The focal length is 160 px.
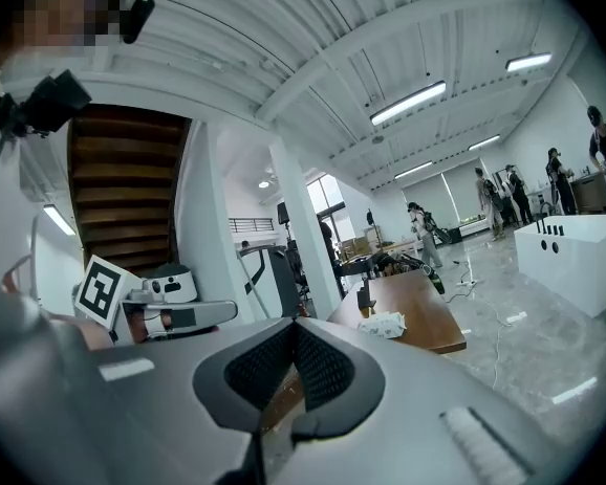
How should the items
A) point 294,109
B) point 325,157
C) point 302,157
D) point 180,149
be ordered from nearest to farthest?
point 180,149
point 294,109
point 302,157
point 325,157

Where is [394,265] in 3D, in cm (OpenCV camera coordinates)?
(112.0, 28.2, 178.9)

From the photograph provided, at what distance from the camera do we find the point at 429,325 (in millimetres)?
462

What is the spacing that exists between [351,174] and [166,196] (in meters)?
4.239

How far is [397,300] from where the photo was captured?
2.553 ft

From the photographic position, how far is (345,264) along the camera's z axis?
2068 mm

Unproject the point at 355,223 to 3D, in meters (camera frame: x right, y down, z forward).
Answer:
(2.192, -0.776, 6.380)

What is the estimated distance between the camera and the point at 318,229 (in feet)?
5.745

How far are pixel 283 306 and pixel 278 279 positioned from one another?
301 mm

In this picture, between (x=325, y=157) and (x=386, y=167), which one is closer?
(x=325, y=157)

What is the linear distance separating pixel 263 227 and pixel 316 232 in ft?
20.310

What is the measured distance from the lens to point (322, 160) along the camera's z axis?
275.2 cm

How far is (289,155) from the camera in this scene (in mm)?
1787

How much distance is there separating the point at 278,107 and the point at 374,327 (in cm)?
202.5

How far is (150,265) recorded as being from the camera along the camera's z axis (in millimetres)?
1820

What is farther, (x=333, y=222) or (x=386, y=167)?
(x=333, y=222)

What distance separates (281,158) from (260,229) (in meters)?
5.948

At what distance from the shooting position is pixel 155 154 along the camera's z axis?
3.764ft

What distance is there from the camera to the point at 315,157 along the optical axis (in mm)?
2542

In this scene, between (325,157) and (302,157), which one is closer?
(302,157)

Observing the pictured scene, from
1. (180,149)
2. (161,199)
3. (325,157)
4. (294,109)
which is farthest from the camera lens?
(325,157)

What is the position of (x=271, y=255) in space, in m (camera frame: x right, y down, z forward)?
(-0.356, 0.141, 1.737)

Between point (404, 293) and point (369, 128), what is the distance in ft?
9.259
